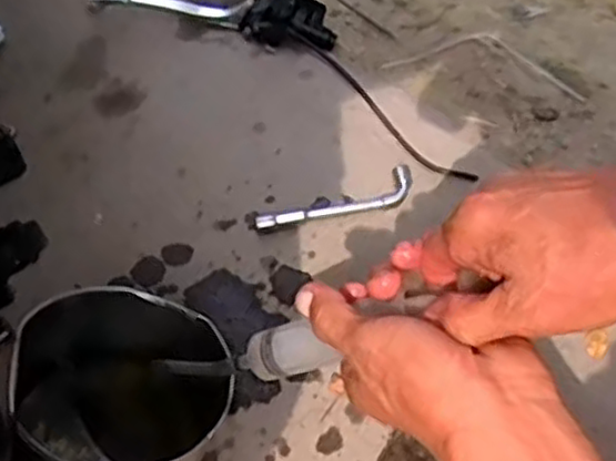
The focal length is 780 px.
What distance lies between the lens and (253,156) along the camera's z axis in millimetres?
682

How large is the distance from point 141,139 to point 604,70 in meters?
0.43

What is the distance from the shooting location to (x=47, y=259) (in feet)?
2.08

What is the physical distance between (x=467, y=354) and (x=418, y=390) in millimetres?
29

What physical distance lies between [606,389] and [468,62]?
330mm

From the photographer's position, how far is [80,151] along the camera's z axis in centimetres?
67.4

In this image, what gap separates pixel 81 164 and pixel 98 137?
3.3cm

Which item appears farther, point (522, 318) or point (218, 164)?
point (218, 164)

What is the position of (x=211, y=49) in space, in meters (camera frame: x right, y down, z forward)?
(-0.091, -0.171, 0.738)

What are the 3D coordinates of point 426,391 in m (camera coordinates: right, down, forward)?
(0.053, 0.072, 0.347)

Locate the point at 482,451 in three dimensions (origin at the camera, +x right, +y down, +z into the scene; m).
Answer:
(0.074, 0.094, 0.331)

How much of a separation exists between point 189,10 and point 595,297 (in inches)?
20.65

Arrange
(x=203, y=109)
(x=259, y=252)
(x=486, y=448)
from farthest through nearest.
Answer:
(x=203, y=109) > (x=259, y=252) > (x=486, y=448)

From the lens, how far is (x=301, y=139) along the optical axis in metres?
0.69

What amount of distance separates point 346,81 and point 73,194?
0.853 feet

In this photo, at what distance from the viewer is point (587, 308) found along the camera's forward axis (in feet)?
1.06

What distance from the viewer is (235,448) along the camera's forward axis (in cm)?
56.5

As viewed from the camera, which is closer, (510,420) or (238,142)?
(510,420)

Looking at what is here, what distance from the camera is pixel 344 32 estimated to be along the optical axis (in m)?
0.76

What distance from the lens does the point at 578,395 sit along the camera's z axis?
0.57m

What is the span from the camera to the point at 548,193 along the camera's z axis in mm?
339

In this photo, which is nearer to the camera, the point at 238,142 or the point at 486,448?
the point at 486,448

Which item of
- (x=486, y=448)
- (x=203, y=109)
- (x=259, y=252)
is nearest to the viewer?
(x=486, y=448)
